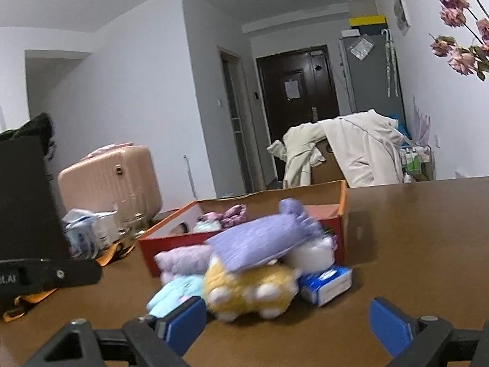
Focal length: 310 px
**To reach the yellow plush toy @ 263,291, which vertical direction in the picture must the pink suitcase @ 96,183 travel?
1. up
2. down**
2

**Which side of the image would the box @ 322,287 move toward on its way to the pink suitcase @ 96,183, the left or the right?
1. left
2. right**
1

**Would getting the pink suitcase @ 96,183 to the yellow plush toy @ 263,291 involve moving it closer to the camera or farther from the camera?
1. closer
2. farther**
1

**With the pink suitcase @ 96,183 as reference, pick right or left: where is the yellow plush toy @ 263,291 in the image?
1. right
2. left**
1

